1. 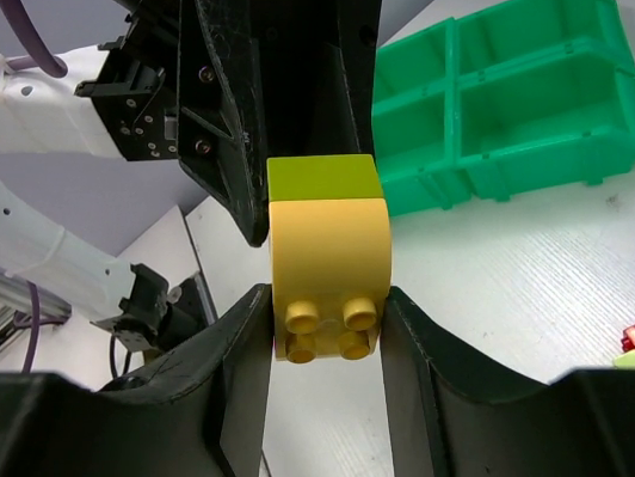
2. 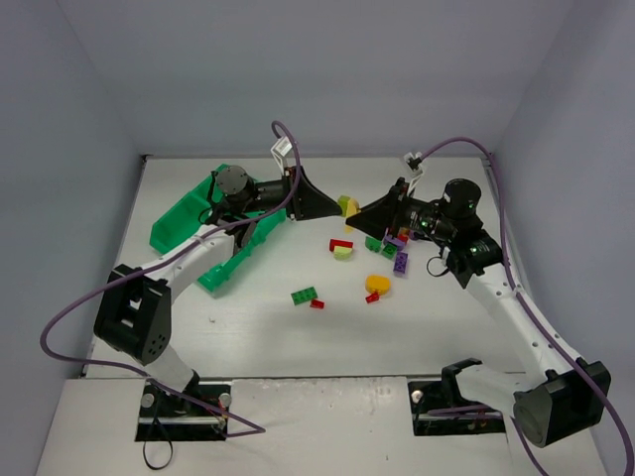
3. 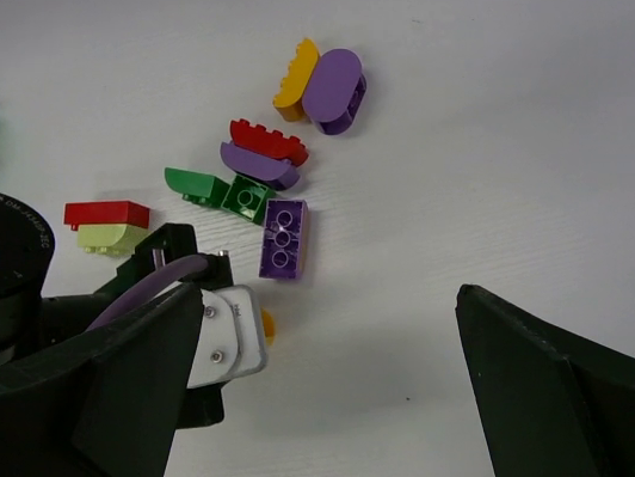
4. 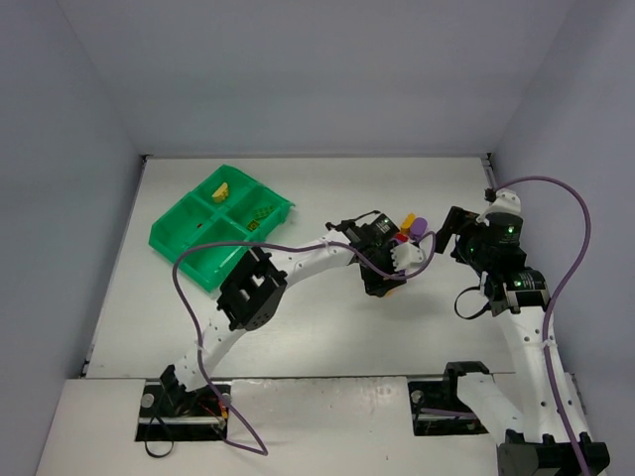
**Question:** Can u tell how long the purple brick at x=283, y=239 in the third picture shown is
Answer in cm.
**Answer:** ~6.3 centimetres

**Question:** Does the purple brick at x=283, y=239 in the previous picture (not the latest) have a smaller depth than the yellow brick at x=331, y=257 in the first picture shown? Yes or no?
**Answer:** No

